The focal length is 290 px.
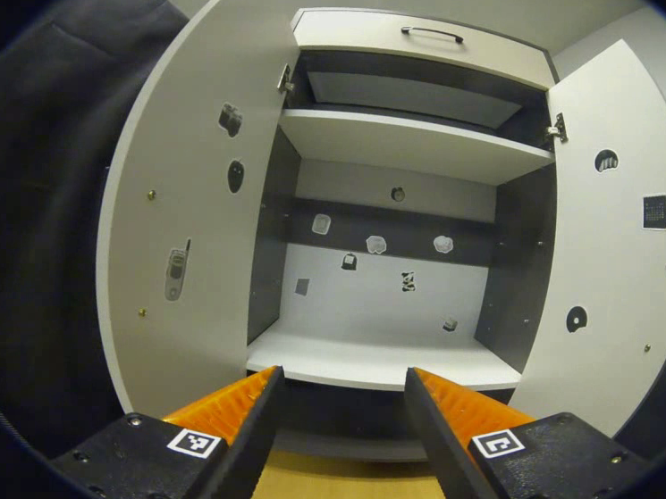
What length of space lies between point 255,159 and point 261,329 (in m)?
0.364

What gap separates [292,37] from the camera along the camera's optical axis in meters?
0.349

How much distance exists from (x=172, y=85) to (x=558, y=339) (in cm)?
52.7

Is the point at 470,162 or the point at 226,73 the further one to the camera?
the point at 470,162

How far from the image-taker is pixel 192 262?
0.242m

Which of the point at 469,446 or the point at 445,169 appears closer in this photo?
the point at 469,446

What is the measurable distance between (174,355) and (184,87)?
0.258 metres

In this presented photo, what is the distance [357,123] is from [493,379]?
516mm

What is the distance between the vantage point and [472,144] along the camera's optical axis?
1.330 ft

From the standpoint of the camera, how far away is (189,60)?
159 mm

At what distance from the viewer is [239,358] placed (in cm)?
36.4

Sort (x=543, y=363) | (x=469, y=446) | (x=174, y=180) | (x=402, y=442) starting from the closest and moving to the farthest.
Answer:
(x=469, y=446), (x=174, y=180), (x=543, y=363), (x=402, y=442)

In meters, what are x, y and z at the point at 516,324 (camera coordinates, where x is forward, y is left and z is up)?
(0.430, -0.334, -0.159)

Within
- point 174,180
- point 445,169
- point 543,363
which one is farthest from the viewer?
point 445,169

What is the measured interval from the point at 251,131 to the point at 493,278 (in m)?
0.583

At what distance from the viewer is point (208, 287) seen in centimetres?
27.7

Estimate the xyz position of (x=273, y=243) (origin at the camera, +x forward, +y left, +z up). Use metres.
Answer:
(0.544, 0.116, 0.014)

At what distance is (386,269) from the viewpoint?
638mm

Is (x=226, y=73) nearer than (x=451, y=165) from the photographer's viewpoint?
Yes

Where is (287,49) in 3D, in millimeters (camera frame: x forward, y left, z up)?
(344, 78, 359)

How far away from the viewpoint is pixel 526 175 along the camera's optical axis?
1.525ft

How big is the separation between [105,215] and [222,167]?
153 millimetres

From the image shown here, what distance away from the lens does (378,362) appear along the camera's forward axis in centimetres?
44.2
